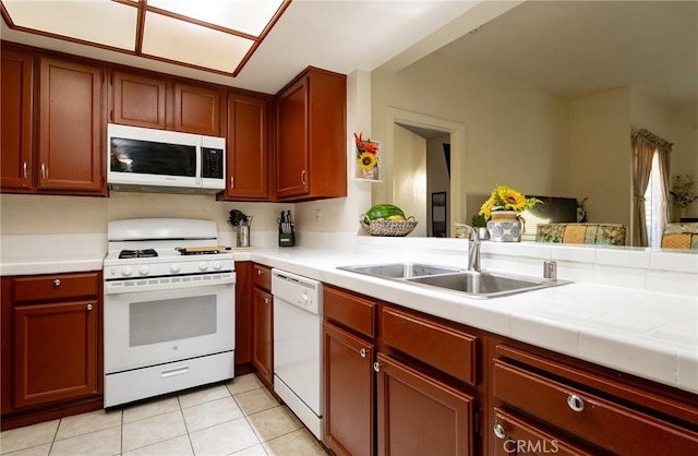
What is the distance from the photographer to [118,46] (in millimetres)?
2186

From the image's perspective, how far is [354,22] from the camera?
1919mm

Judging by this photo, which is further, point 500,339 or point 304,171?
point 304,171

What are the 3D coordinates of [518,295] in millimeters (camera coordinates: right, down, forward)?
(497, 196, 1065)

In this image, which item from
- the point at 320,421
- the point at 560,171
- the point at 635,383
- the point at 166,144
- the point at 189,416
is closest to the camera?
the point at 635,383

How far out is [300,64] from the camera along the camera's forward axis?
243 cm

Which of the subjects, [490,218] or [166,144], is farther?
[166,144]

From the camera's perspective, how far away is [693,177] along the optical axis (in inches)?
213

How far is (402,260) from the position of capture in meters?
2.08

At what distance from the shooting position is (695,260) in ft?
3.40

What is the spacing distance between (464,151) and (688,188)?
431cm

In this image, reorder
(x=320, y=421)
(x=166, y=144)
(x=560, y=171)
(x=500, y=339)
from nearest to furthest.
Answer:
(x=500, y=339) < (x=320, y=421) < (x=166, y=144) < (x=560, y=171)

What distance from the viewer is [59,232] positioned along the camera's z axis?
245 cm

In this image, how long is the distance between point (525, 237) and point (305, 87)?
9.40 feet

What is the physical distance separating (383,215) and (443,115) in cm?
142

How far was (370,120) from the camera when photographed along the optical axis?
2.60 meters

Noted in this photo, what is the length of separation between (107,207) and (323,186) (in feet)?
5.10

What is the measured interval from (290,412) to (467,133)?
2839 mm

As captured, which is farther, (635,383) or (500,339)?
(500,339)

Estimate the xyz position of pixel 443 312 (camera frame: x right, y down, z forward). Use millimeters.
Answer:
(263, 236, 1015)

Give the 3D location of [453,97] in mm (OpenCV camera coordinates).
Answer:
(962, -1204, 3359)

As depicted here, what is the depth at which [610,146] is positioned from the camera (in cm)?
455

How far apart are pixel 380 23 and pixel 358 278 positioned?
140cm
